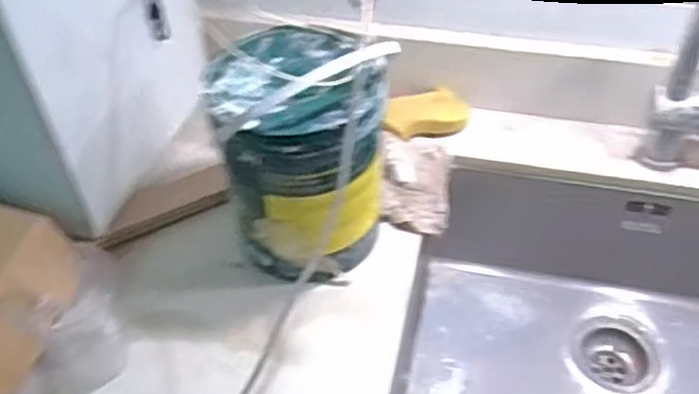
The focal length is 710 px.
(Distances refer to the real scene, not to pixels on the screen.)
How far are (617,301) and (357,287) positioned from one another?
0.47 m

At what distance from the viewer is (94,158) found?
0.77 m

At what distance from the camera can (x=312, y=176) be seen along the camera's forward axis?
0.66m

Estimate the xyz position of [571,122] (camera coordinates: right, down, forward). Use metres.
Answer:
(0.303, -0.102, 0.965)

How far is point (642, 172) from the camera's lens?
0.87 m

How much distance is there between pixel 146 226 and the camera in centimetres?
80.5

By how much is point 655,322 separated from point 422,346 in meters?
0.34

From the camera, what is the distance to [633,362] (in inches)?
37.91

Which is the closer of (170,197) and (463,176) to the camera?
(170,197)

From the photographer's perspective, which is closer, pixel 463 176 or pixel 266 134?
pixel 266 134

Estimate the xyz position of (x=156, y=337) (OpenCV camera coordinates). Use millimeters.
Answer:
(-194, 141, 712)

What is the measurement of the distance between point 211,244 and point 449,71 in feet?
1.29

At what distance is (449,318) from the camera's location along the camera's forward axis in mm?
993

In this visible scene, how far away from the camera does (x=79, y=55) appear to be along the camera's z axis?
715 millimetres

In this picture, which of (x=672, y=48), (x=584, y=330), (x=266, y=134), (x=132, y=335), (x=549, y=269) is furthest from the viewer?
(x=549, y=269)

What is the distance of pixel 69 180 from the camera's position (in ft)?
2.41

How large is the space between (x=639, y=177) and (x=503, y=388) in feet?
1.07

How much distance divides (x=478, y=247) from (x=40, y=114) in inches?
25.57

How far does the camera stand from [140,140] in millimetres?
834

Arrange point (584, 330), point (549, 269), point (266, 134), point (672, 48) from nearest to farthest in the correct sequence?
1. point (266, 134)
2. point (672, 48)
3. point (584, 330)
4. point (549, 269)

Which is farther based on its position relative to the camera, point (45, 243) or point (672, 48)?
point (672, 48)

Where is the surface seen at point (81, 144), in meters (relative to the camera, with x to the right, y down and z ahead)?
(-0.280, -0.055, 0.740)

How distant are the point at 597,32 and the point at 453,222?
347 millimetres
